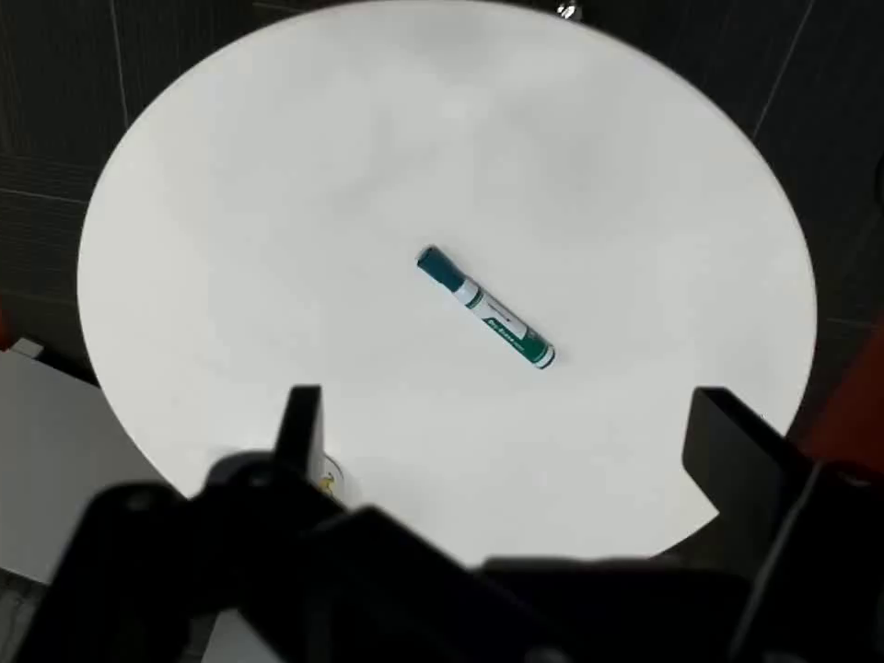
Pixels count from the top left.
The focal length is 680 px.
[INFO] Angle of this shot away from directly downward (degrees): 35
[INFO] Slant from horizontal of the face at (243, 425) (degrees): 0
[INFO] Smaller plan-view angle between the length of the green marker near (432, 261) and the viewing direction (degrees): 50
